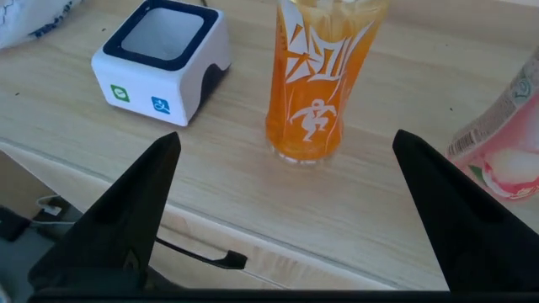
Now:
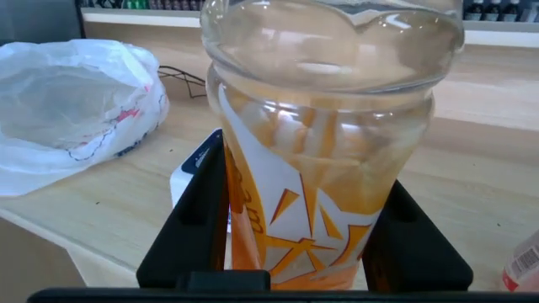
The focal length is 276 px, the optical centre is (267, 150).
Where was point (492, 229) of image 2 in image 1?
[443, 114]
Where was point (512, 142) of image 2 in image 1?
[494, 18]
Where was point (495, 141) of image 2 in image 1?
[477, 17]
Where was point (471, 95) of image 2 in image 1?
out of view
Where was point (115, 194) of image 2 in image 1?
[38, 83]
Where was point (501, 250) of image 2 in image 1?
[446, 134]
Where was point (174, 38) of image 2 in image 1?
out of view
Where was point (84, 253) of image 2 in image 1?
[10, 149]
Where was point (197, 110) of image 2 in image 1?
out of view
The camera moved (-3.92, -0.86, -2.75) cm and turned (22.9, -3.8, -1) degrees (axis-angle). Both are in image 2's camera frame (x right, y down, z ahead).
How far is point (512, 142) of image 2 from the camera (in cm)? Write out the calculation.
Match in image 1: (494, 18)
Lens distortion: small
Without the rotation = (494, 18) rotated by (-22.9, 3.8, 1) degrees = (503, 137)
Parallax in x = 503 − 512 = -9 px, too small to triangulate
Estimated depth ≈ 42.2 cm
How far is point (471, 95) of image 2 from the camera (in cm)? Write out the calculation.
Match in image 1: out of view, so can't triangulate
Estimated depth ≈ 45.9 cm
